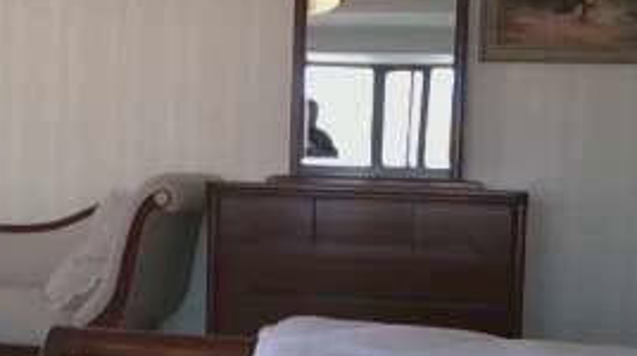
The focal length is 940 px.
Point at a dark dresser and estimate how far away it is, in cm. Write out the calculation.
Location: (424, 252)
Edges: (207, 255), (521, 258)
Size in pixels = sqrt((521 - 207)^2 + (258 - 255)^2) = 314 px
True size: about 112.6 cm
Distance = focal length * true size / size in pixels = 940 * 112.6 / 314 = 337.1 cm
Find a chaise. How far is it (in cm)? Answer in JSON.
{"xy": [108, 264], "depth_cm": 327.2}
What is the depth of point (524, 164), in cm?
371.1
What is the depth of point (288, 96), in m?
3.827
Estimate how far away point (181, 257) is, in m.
3.586
